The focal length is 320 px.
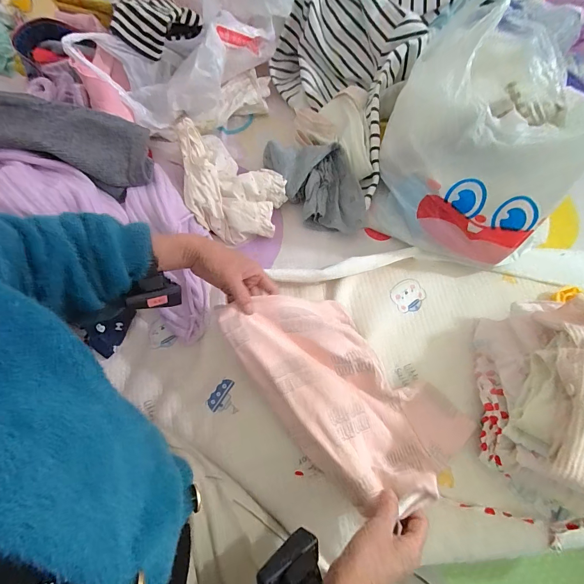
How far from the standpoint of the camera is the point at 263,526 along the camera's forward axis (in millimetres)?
428

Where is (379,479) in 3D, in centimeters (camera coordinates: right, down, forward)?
(10.9, 23.5, 40.3)

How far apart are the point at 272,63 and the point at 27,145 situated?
0.49m

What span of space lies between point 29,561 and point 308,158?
0.55 meters

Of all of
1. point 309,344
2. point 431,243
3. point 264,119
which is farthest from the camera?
point 264,119

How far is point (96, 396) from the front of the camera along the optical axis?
0.23 meters

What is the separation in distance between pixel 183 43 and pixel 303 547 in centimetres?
78.7

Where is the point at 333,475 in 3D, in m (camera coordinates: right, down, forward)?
(0.057, 0.250, 0.438)

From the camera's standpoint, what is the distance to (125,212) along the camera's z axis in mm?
513

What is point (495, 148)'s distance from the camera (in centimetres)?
41.5

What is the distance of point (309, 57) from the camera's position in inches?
26.86

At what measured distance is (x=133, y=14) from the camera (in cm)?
50.9

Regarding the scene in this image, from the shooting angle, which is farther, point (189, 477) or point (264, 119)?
point (264, 119)

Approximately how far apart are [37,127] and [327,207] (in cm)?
44.3

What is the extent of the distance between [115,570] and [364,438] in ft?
1.01

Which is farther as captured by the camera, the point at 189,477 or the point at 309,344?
the point at 309,344

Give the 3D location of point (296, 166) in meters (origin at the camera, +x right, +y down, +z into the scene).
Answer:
(0.008, -0.217, 0.559)

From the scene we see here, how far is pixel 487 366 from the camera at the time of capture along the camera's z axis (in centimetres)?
46.4

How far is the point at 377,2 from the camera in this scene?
548 millimetres

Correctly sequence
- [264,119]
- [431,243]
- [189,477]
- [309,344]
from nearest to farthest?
[189,477]
[309,344]
[431,243]
[264,119]

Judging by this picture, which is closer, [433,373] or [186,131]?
[433,373]

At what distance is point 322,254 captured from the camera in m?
0.57

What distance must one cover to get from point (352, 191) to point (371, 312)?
8.25 inches
